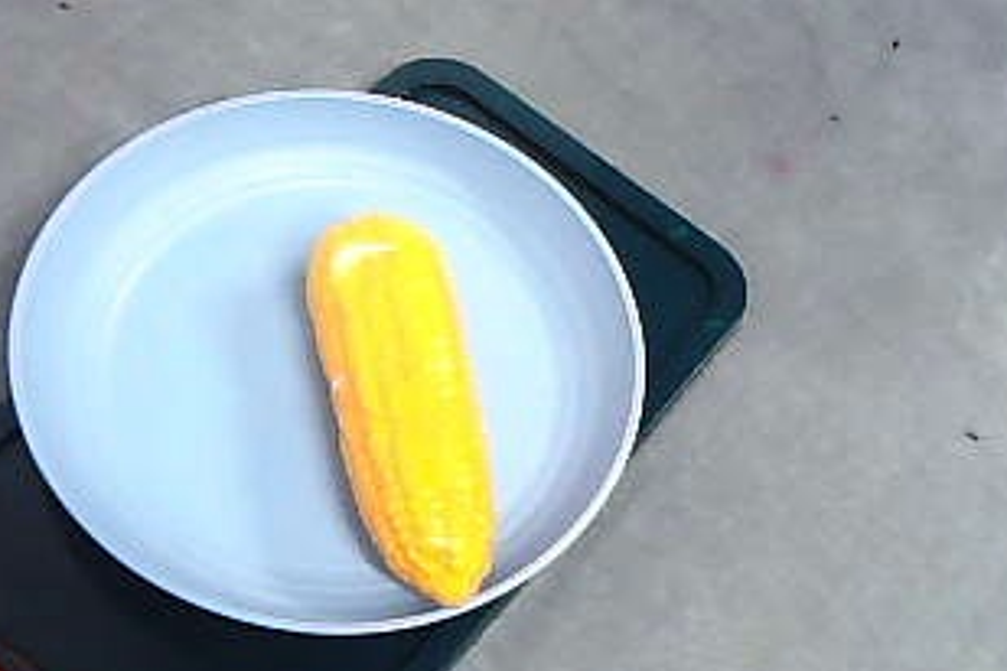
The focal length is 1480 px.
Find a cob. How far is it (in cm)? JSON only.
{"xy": [402, 405], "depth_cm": 46.8}
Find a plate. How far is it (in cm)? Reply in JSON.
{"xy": [167, 376], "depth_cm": 49.8}
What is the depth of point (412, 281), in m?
0.488
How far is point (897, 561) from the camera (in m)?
0.528
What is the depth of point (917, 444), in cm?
55.3
